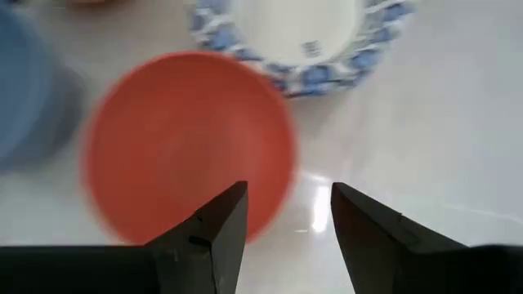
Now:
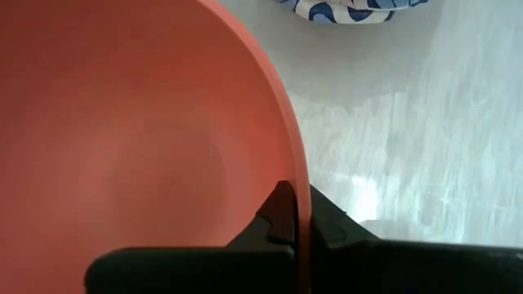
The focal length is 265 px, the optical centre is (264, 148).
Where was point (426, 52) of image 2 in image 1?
[344, 129]
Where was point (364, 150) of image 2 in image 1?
[306, 185]
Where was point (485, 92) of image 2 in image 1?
[373, 154]
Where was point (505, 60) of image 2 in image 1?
[385, 135]
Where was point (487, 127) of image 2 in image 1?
[374, 174]
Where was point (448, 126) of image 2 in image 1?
[353, 172]
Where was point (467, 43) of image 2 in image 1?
[365, 125]
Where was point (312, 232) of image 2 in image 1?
on the gripper
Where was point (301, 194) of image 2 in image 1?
on the gripper
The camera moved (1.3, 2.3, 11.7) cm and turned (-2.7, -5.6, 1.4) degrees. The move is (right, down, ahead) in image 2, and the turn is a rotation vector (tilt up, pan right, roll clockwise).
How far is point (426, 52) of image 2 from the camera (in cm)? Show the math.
In image 1: (344, 129)
Lens distortion: small
Corrected for the turn = (344, 129) rotated by (2.7, 5.6, -1.4) degrees = (373, 113)
Disparity in y = 113 - 52 = 61 px
Pixels from centre = 113 - 148 = -35 px
Depth = (focal length × move down - pixels from centre × move ahead) / disparity = (265 × 2.3 - (-35) × 11.7) / 61 = (609.5 - (-409.5)) / 61 = 1019 / 61 = 16.7 cm
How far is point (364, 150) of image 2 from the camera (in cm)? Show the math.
In image 1: (306, 185)
Lens distortion: small
Corrected for the turn = (306, 185) rotated by (2.7, 5.6, -1.4) degrees = (334, 172)
Disparity in x = 334 - 364 = -30 px
Pixels from centre = 334 - 264 = 70 px
Depth = (focal length × move right - pixels from centre × move ahead) / disparity = (265 × 1.3 - 70 × 11.7) / (-30) = (344.5 - 819) / (-30) = -474.5 / (-30) = 15.8 cm
